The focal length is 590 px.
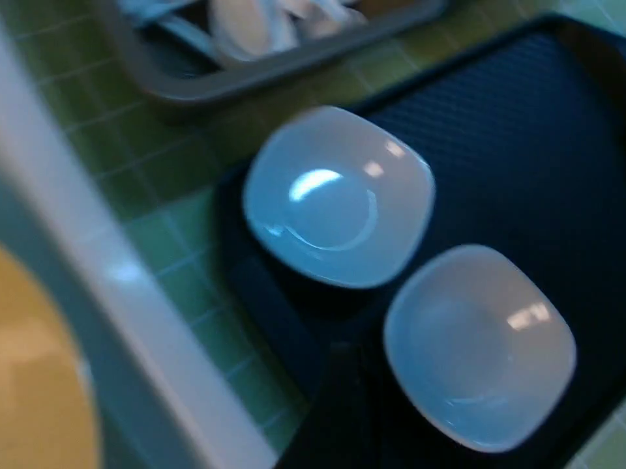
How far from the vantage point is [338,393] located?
0.315ft

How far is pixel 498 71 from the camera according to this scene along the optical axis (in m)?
0.516

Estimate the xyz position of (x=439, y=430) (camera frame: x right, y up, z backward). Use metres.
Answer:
(0.082, -0.129, -0.386)

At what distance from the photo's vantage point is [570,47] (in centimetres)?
54.9

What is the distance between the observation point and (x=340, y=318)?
0.396 meters

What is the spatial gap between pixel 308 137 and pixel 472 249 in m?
0.136

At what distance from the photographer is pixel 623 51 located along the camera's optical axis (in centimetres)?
52.9

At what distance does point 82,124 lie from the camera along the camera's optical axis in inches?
15.64

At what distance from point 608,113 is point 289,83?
292 millimetres

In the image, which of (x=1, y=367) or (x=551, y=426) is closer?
(x=1, y=367)

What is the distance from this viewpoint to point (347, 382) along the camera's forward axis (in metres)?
0.099

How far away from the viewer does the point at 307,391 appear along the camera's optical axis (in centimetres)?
34.5

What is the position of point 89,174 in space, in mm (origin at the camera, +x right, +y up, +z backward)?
(-147, 39, -386)

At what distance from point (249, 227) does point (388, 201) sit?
10.6cm

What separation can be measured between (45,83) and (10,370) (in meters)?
0.238

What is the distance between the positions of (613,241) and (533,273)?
0.283 ft

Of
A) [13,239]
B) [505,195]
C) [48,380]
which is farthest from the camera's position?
[505,195]

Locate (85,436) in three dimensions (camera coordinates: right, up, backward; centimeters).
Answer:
(-8.5, -7.6, -21.9)

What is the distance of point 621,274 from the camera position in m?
0.474

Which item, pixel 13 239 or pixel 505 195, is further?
pixel 505 195

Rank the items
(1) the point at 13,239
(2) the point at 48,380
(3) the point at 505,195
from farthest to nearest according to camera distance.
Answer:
(3) the point at 505,195 > (1) the point at 13,239 > (2) the point at 48,380

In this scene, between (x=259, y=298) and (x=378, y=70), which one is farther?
(x=378, y=70)

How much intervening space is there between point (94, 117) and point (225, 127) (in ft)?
0.293
